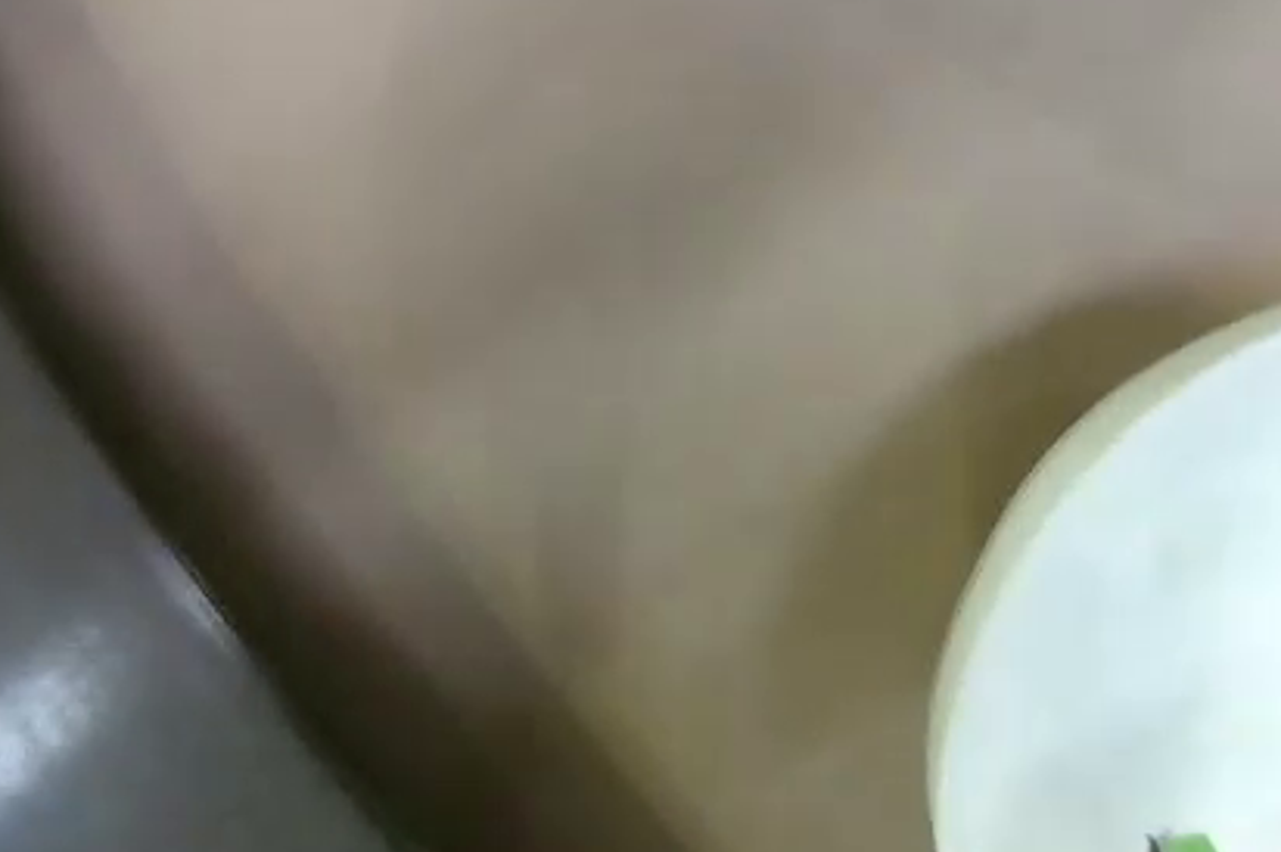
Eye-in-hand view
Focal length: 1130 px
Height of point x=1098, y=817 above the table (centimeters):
2.2
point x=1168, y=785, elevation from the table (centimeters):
1.8
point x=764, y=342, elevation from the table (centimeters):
0.0
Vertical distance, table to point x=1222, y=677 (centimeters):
1.8
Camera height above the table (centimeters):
15.7
